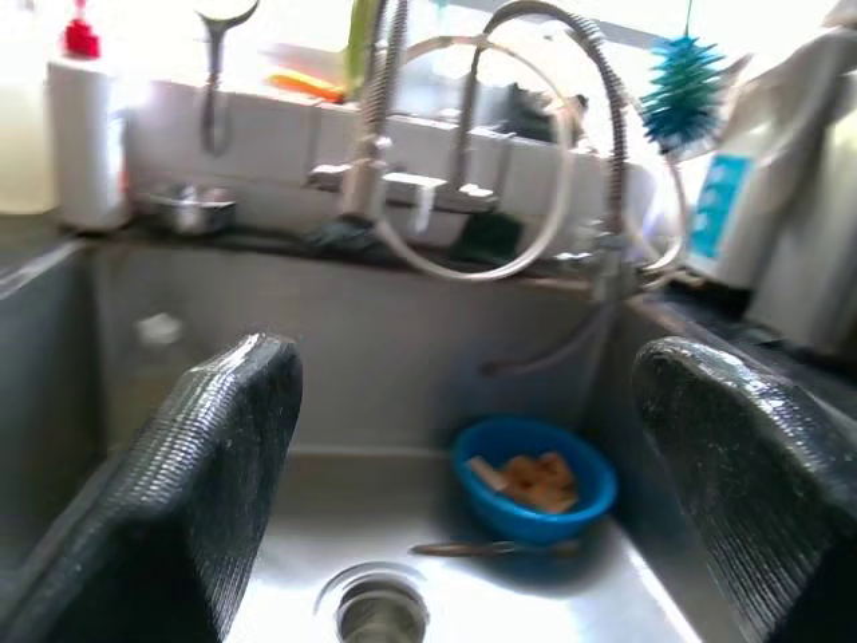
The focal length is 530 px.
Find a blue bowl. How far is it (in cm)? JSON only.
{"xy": [501, 438], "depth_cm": 60.9}
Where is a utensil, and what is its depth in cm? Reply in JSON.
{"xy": [221, 19], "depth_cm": 47.9}
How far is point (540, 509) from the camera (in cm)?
54.2
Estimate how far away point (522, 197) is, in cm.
58.3
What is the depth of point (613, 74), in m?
0.40
